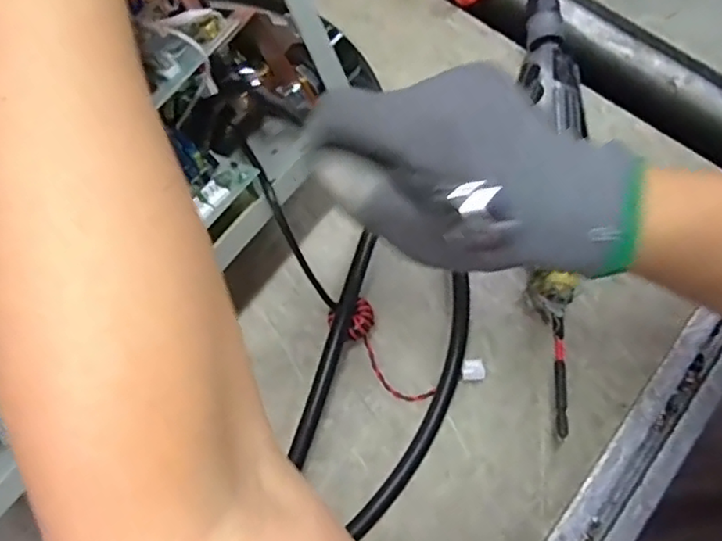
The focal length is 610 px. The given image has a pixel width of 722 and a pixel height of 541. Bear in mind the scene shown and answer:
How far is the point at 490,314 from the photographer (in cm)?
41.0

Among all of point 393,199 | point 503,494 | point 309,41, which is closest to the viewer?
point 393,199

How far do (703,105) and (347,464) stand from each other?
1.284ft

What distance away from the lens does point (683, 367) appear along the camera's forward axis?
0.41m

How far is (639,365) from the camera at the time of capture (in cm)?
40.5

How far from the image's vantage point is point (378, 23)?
48.4 cm

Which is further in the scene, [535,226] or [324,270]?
[324,270]

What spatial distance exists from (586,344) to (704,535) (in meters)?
0.20

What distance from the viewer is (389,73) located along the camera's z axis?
1.529ft

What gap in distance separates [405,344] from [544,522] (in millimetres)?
132

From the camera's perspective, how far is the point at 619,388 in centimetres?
40.0

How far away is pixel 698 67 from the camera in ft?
1.59

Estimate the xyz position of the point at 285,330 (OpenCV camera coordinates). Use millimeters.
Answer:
(-51, 40, 403)

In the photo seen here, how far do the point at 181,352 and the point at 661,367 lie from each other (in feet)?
1.16

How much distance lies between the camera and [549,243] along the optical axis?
26.2 centimetres

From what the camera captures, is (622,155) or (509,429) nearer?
(622,155)

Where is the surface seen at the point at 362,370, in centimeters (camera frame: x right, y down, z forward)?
(0.1, 6.5, 39.4)

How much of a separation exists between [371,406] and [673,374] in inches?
7.67

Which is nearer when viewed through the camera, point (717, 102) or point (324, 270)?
point (324, 270)

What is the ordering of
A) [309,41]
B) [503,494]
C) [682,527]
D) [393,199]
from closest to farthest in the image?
[393,199] < [309,41] < [503,494] < [682,527]

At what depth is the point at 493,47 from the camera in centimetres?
48.1

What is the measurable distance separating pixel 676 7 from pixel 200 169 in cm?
38.8

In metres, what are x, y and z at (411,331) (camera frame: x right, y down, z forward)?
(0.033, 0.040, 0.407)
